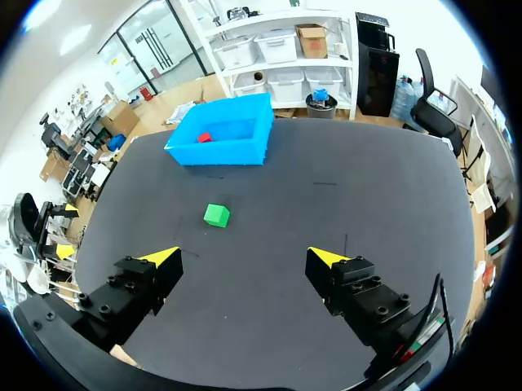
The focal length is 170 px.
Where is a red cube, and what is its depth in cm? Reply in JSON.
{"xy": [204, 138], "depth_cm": 38.7}
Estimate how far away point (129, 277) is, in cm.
5.4
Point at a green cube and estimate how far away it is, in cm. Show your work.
Location: (216, 215)
Opposite edges: (214, 225), (219, 205)
Span in pixels = √((219 - 214)² + (225 - 205)²) = 21 px
Actual span ≈ 3.4 cm
Distance = focal length · actual span / span in pixels = 170 · 3.4 / 21 = 27.5 cm
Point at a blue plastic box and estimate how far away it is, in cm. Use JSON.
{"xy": [238, 122], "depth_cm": 42.9}
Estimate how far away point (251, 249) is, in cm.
25.8
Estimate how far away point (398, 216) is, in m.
0.205
